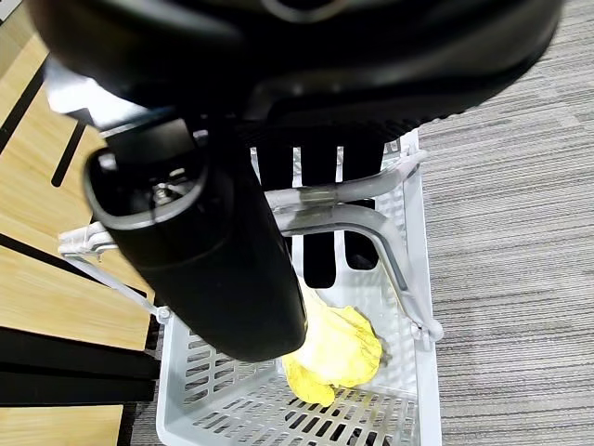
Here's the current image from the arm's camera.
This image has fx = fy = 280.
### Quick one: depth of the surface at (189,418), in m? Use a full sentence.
The distance between the lens and the surface at (189,418) is 0.303 metres.

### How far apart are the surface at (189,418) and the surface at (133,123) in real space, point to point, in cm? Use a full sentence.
distance from the surface at (189,418) to the surface at (133,123) is roughly 34.5 centimetres

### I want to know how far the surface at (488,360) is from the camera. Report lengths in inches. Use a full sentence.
The surface at (488,360) is at a depth of 20.0 inches.

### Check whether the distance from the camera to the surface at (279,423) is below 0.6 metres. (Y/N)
Y

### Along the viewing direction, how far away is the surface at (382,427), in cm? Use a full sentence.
The surface at (382,427) is at a depth of 28.8 centimetres.

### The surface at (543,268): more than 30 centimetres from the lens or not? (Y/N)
Y

